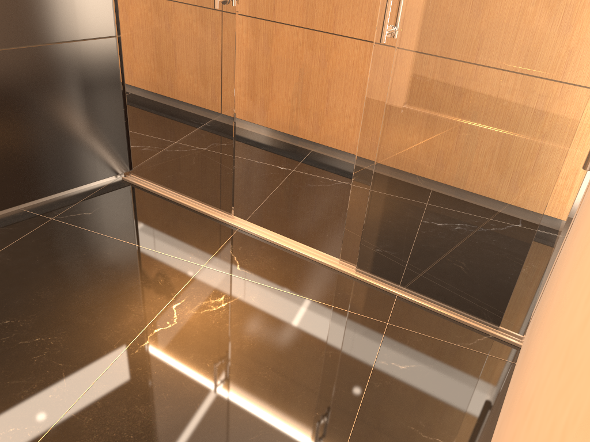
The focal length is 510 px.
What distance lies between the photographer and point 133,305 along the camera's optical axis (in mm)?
2413

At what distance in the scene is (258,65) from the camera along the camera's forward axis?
400 centimetres

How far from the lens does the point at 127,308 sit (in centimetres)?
239

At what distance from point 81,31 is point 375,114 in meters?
1.73

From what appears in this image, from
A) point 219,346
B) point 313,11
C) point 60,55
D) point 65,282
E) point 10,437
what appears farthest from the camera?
point 313,11

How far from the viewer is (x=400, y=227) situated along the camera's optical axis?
247 cm

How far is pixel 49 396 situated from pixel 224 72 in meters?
1.72

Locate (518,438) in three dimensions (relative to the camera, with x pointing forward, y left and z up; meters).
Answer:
(1.12, -0.49, -0.48)

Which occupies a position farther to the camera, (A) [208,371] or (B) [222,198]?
(B) [222,198]

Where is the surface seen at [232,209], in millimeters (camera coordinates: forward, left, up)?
(3081, 377, 71)

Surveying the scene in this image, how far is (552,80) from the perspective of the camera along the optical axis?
73.7 inches

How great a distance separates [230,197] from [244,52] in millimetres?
1542

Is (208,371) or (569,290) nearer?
(569,290)

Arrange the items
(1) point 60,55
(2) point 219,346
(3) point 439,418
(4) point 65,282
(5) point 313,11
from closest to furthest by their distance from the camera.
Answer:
(3) point 439,418 < (2) point 219,346 < (4) point 65,282 < (1) point 60,55 < (5) point 313,11

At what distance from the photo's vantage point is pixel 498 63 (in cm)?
195

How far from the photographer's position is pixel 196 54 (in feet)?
8.96

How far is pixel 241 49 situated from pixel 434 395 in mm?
3000

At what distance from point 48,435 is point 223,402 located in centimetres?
62

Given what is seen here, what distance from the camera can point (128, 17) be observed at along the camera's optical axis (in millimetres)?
2879

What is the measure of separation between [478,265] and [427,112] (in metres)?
0.74

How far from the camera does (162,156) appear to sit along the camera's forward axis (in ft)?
10.5

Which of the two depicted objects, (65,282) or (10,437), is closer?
(10,437)

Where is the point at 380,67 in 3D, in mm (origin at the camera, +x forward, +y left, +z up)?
(2225, -373, 671)
